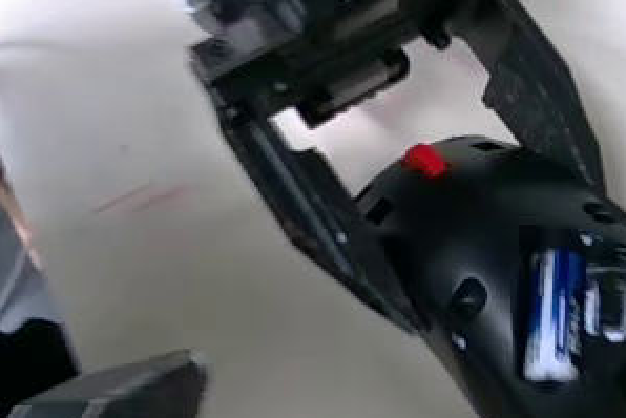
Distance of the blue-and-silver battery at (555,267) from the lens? 8 inches.
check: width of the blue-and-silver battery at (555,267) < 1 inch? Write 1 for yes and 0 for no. 1
